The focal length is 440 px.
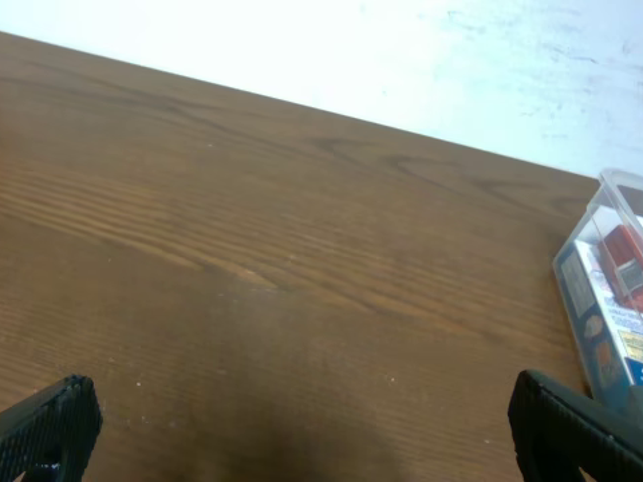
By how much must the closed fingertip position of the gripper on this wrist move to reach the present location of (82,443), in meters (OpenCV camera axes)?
(-0.043, 0.008, -0.008)

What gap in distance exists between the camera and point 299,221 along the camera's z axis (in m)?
0.40

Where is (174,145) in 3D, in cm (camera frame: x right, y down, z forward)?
(-15.6, -10.1, 45.2)

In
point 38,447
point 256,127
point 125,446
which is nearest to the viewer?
point 38,447

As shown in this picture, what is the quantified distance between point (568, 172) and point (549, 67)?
6.00 inches

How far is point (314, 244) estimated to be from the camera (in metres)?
0.38

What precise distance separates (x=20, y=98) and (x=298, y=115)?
321mm

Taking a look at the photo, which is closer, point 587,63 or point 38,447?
point 38,447

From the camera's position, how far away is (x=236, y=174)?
17.10 inches

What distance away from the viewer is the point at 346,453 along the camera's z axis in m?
0.25

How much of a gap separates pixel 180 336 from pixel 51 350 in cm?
7.5

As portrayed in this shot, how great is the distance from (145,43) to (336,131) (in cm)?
28.6

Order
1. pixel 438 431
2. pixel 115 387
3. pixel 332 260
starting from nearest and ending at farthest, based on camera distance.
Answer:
1. pixel 115 387
2. pixel 438 431
3. pixel 332 260

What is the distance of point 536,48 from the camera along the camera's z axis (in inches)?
20.67

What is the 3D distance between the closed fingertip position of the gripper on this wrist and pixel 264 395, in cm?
17.8

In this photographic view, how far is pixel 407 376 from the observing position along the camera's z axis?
0.30 metres

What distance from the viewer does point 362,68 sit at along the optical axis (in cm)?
55.9

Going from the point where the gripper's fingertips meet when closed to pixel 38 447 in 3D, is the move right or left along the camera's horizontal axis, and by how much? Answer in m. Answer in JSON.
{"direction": "left", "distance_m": 0.042}

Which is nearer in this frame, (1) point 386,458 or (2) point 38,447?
(2) point 38,447

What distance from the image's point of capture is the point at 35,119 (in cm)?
43.1

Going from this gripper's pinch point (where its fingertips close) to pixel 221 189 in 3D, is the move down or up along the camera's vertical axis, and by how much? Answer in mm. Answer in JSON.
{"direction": "up", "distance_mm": 83}

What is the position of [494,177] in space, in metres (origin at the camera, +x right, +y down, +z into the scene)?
(0.215, -0.079, 0.556)

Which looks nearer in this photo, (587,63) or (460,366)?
(460,366)

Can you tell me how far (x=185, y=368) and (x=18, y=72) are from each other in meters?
0.47

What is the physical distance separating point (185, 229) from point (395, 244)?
188 millimetres

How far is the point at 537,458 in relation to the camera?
0.09 m

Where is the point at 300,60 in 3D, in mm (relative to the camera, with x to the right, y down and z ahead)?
(-28, -233, 562)
